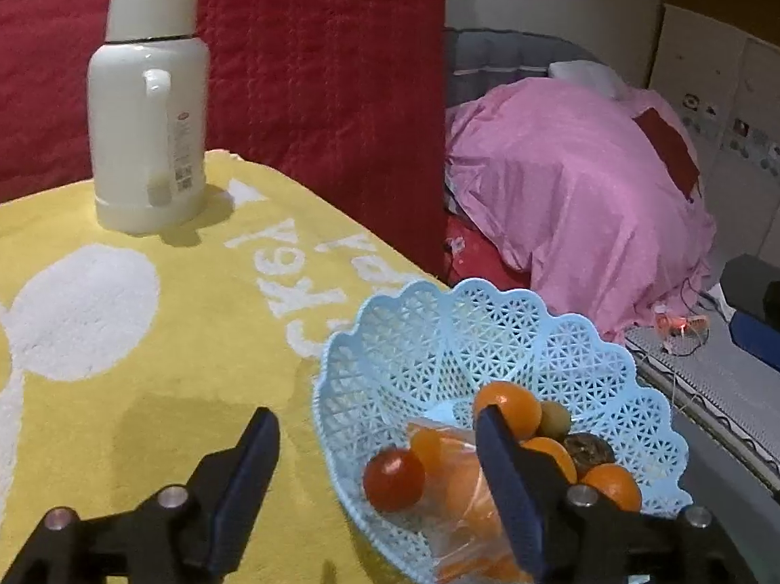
The red tomato-like fruit @ [394, 478] and the white thermos @ [148, 111]: which one is nearer to the camera?
Answer:
the red tomato-like fruit
For the red tomato-like fruit @ [394, 478], is its width over 13 millimeters?
Answer:
yep
Find the depth of the pale blue lattice basket @ [429, 321].
Answer:
about 268 millimeters
